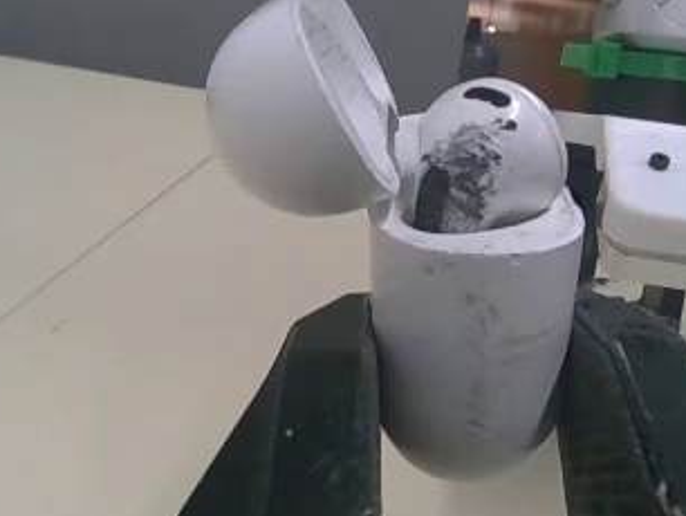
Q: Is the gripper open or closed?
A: The gripper is closed around the white case.
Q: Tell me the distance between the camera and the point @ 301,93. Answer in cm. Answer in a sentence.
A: It's 7.3 cm away.
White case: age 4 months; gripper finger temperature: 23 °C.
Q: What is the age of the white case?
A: The white case is 4 months old.
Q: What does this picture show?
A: It shows a rounded white case with an open lid being held between two dark gripper fingers.
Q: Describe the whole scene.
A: Dark gripper fingers hold a white, rounded case with its lid flipped open and a scuffed white piece with black marks sitting inside. Below and to the left is a cream-coloured surface with a thin line across it. White equipment and a bright green strip are visible on the right.
